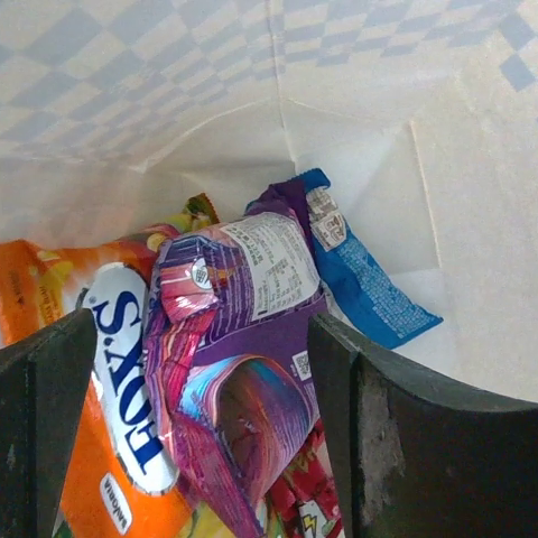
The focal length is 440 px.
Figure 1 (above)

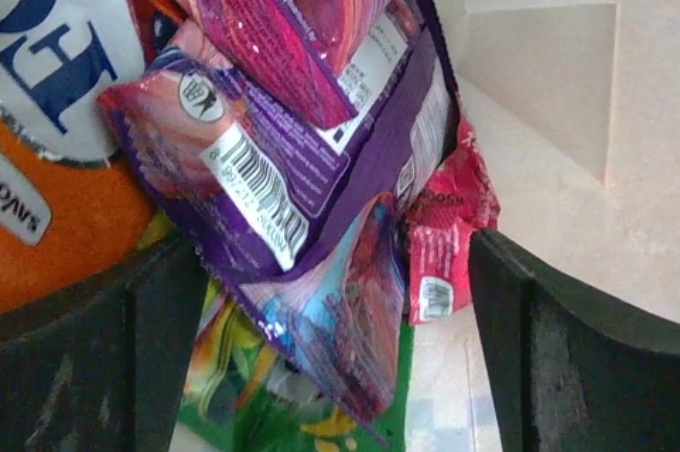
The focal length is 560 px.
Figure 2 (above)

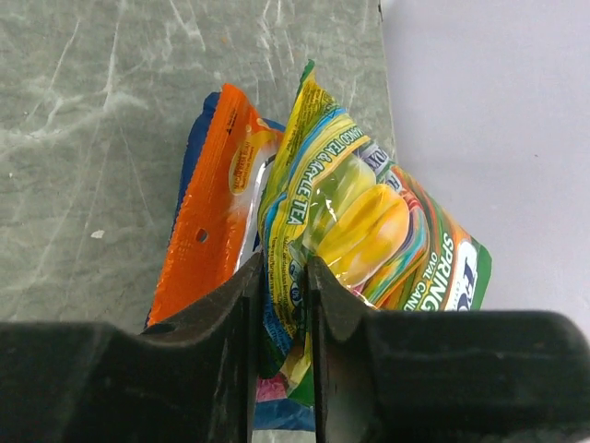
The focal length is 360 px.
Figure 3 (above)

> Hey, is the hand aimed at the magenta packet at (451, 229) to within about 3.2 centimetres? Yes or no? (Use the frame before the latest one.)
no
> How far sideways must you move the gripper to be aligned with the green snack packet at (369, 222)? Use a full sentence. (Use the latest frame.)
The arm's lateral step to align the jaws with the green snack packet at (369, 222) is 3.0 centimetres right.
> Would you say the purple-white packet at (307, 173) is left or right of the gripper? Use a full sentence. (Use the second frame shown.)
Relative to the gripper, the purple-white packet at (307, 173) is on the left.
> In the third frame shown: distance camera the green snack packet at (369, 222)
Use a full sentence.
The green snack packet at (369, 222) appears at a camera distance of 14.8 centimetres.
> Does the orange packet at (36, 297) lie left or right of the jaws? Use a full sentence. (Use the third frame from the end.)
Relative to my fingers, the orange packet at (36, 297) is on my left.
